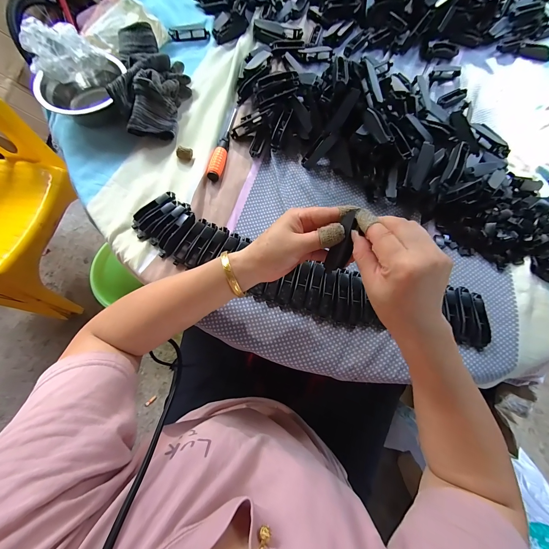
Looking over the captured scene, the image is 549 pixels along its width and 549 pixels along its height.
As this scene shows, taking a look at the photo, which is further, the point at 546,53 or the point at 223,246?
the point at 546,53

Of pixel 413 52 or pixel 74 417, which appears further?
pixel 413 52

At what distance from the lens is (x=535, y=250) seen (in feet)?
1.237

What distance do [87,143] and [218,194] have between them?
236 millimetres

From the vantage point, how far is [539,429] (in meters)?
1.046

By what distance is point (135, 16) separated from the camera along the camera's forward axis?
0.490 metres

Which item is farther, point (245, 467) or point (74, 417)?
point (245, 467)

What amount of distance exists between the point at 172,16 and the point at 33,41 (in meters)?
0.277

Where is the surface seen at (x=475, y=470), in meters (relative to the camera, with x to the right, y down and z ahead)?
(0.195, 0.189, 0.245)

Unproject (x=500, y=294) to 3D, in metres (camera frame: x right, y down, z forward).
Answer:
(0.324, 0.029, 0.365)

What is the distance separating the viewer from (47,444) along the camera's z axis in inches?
7.39

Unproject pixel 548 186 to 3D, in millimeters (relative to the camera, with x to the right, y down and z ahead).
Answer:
(461, -148, 427)

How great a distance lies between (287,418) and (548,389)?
1.319m

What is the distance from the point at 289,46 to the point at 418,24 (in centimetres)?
26.8

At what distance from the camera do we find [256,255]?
260 mm

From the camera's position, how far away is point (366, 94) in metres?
0.385

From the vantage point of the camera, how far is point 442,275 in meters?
0.214

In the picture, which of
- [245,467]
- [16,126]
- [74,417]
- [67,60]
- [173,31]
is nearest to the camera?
[74,417]

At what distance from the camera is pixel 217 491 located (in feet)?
0.704

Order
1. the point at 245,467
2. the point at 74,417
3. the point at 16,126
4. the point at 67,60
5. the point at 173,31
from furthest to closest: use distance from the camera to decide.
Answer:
the point at 16,126 > the point at 173,31 > the point at 67,60 > the point at 245,467 > the point at 74,417

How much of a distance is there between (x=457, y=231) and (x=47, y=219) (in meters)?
1.150

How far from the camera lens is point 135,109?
15.51 inches

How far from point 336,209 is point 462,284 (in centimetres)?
24.6
